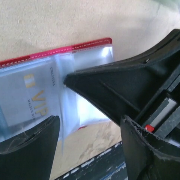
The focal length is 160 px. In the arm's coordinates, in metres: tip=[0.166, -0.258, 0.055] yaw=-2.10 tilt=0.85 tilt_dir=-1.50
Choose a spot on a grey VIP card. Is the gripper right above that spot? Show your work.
Grey VIP card: at (26, 97)
Spot straight below the gripper: (64, 103)
Offset right in the image ≈ -0.038 m
Offset up in the image ≈ 0.018 m
Image right, in the arm's axes = (cos(yaw), sin(yaw)) = (cos(-2.10), sin(-2.10)) = (-0.505, -0.863)
Image up, in the arm's axes = (-sin(yaw), cos(yaw)) = (0.863, -0.505)
Move = offset right × image right + offset up × image up = -0.038 × (-0.505, -0.863) + 0.018 × (0.863, -0.505) = (0.035, 0.024) m
Goal = tip + move = (0.166, -0.258) + (0.035, 0.024) = (0.201, -0.234) m
Length of the move = √(0.035² + 0.024²) = 0.042 m
Lined up (within 0.02 m)? 0.042 ≥ 0.02, so no
